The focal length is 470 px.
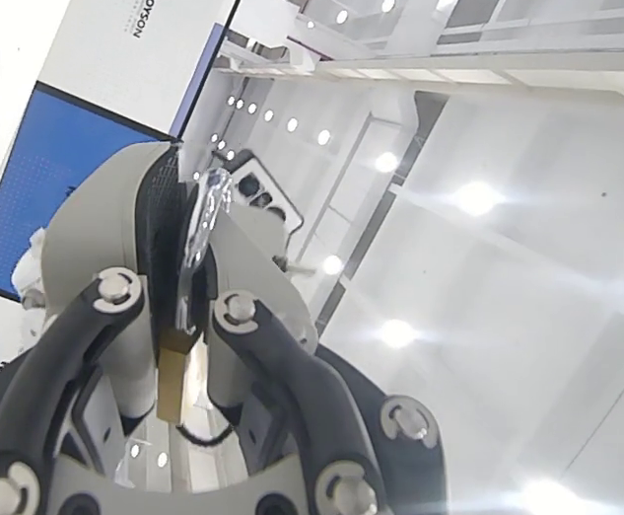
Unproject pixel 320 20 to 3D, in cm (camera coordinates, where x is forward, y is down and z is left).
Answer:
(1051.6, -538.9, -29.3)

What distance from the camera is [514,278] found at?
7.85m

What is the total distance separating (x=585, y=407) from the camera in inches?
276.93

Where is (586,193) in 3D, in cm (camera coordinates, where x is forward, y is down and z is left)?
(715.3, -87.8, -360.5)

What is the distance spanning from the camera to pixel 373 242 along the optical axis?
10.03m

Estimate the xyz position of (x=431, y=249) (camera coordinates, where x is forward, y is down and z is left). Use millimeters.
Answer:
(8937, -175, -2012)

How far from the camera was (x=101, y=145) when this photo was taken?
9.385 ft

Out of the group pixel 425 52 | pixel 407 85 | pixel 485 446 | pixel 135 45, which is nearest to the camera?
pixel 135 45

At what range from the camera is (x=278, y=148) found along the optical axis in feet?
38.66

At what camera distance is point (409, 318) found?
9131 millimetres

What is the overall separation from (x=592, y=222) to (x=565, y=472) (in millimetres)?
3236

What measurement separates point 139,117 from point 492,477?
7339mm

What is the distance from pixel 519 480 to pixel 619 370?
208.5 centimetres

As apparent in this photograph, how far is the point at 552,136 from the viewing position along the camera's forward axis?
7507 mm

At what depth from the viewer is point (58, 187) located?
9.505 feet

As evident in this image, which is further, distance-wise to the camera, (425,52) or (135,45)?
(425,52)

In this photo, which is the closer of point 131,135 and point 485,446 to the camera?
point 131,135

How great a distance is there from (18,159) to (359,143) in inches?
333.62

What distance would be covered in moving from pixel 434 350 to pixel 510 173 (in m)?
3.09

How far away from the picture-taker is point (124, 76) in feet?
8.96

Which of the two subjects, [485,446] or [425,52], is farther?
[425,52]

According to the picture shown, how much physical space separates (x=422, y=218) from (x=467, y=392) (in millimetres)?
2919

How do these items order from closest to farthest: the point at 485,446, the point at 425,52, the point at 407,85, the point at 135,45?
the point at 135,45, the point at 485,446, the point at 425,52, the point at 407,85
